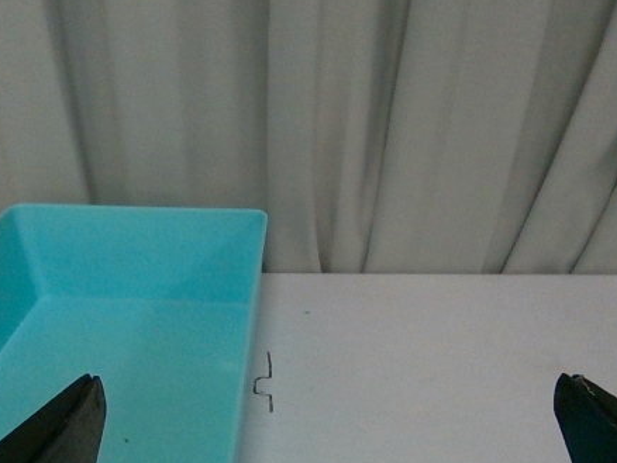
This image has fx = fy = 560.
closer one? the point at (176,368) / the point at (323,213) point at (176,368)
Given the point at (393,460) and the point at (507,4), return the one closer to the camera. point at (393,460)
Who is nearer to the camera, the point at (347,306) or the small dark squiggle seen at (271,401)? small dark squiggle seen at (271,401)
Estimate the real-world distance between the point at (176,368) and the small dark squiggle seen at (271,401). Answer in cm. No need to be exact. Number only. 9
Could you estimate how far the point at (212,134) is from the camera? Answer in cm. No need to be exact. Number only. 53
